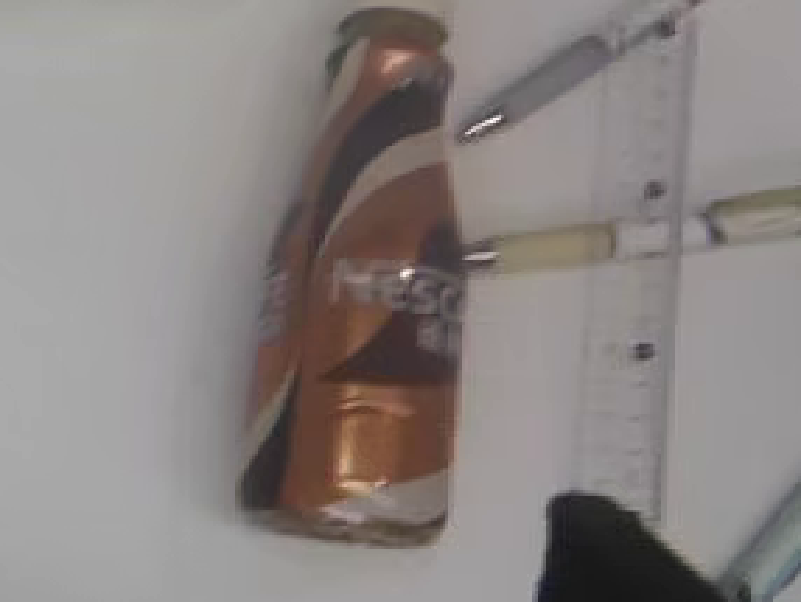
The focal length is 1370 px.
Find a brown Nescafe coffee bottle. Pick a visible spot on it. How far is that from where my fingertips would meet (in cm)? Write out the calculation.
Where the fingertips would meet: at (242, 598), depth ≈ 12.0 cm
Brown Nescafe coffee bottle: at (359, 329), depth ≈ 35.5 cm
Ahead = object depth - fingertip depth = 35.5 - 12.0 = 23.5 cm
Right of the fingertips ≈ 3.5 cm
Down from the fingertips ≈ -0.8 cm
Total distance = √(ahead² + right² + down²) = √(23.5² + 3.5² + (-0.8)²) = 23.8 cm
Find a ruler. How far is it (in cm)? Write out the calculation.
Pixel: (645, 105)
Edges: (597, 266), (678, 272)
Size in the image = √((678 - 597)² + (272 - 266)²) = 81 px
Actual size ≈ 2.6 cm
Depth = focal length · actual size / size in the image = 1370 · 2.6 / 81 = 44.0 cm
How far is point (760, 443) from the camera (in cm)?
42.5
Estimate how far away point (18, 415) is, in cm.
39.1
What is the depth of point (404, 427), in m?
0.35
